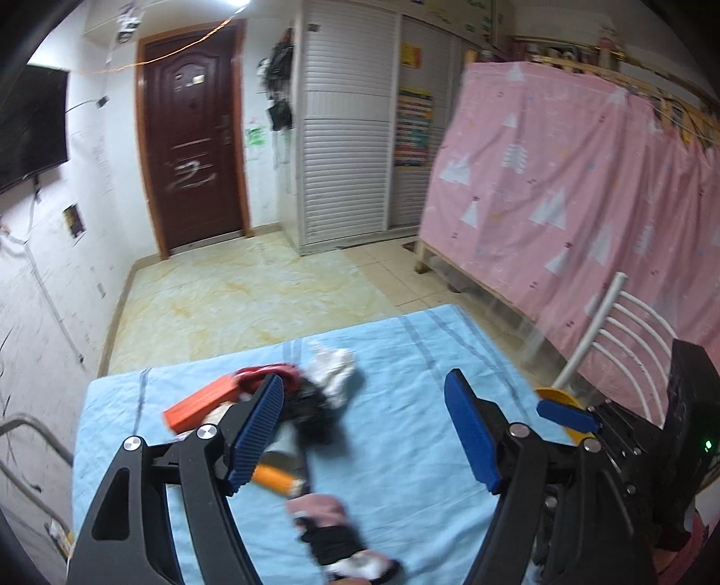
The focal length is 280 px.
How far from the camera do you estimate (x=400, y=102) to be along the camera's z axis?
169.2 cm

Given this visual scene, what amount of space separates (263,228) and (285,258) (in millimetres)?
604

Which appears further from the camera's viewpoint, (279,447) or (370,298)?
(370,298)

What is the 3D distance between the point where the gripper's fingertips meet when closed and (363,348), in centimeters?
21.2

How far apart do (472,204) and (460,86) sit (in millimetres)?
1444

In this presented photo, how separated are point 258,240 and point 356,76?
1587 mm

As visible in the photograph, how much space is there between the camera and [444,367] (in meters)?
0.322

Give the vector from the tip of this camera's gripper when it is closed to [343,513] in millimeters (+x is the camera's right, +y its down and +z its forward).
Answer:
(-14, 123, 38)

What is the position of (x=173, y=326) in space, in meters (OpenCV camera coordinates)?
(-1.139, 0.118, 1.392)

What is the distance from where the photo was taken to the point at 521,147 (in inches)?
41.91

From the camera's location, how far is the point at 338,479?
0.704 feet

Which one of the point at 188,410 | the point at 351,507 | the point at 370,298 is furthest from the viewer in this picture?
the point at 370,298

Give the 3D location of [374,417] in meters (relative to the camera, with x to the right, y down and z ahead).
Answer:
(0.014, 0.115, 0.270)

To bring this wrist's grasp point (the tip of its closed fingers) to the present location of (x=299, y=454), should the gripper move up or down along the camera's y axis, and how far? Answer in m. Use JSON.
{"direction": "down", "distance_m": 0.096}

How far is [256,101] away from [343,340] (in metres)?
2.294

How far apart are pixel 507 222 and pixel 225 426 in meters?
1.494

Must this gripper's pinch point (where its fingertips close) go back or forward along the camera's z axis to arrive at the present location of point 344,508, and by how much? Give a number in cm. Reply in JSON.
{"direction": "forward", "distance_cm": 4.3}

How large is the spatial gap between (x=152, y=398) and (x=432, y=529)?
331mm

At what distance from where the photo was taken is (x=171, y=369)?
0.287 m

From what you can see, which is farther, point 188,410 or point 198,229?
point 198,229

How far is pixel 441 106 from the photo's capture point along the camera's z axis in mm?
1848

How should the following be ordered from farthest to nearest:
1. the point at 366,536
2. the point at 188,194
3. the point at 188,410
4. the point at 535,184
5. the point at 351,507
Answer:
the point at 188,194 → the point at 535,184 → the point at 188,410 → the point at 351,507 → the point at 366,536

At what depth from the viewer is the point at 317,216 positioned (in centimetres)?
194.7

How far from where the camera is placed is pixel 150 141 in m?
1.422

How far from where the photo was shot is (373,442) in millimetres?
247

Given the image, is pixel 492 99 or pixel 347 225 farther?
pixel 347 225

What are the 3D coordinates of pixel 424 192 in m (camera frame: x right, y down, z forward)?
(0.575, -1.039, 2.319)
